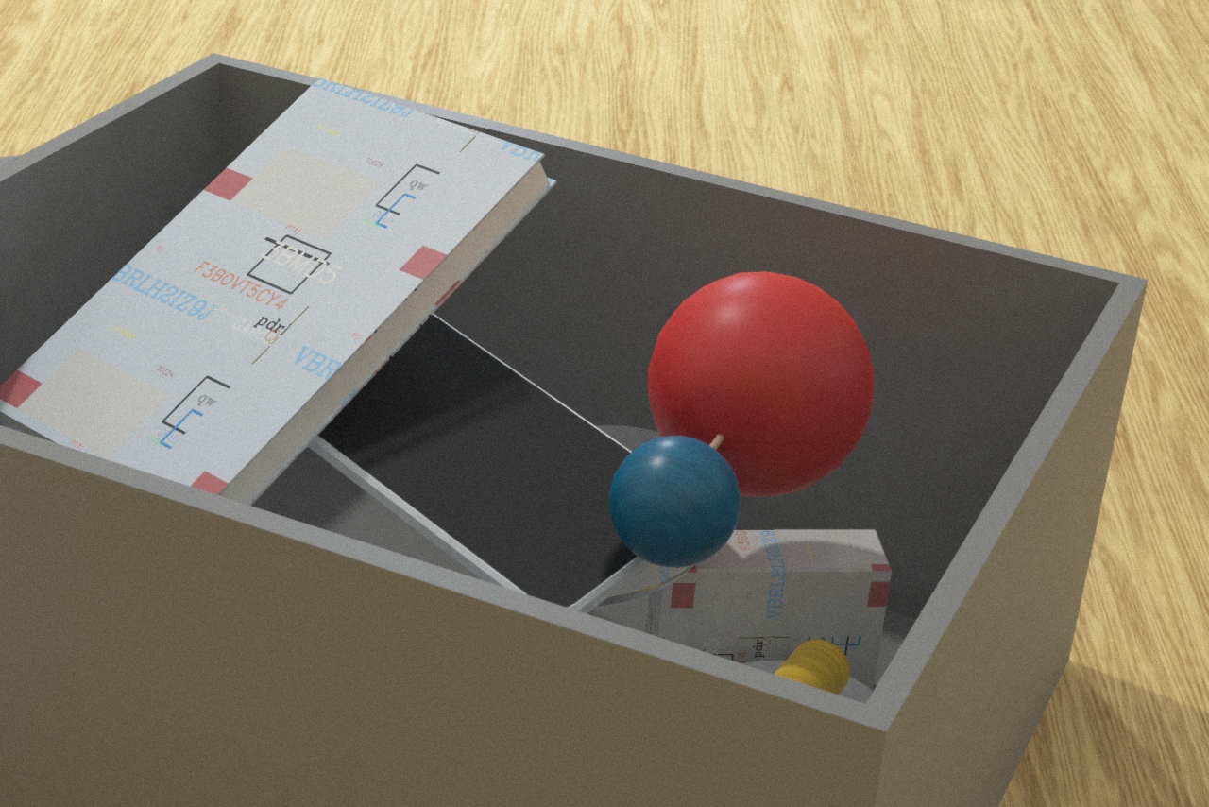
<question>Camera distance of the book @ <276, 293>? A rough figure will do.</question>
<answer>Approx. 78 centimetres.</answer>
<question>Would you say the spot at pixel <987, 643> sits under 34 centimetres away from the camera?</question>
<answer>No.</answer>
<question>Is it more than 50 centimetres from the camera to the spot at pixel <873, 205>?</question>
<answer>Yes.</answer>
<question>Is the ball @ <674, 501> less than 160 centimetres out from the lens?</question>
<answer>Yes.</answer>
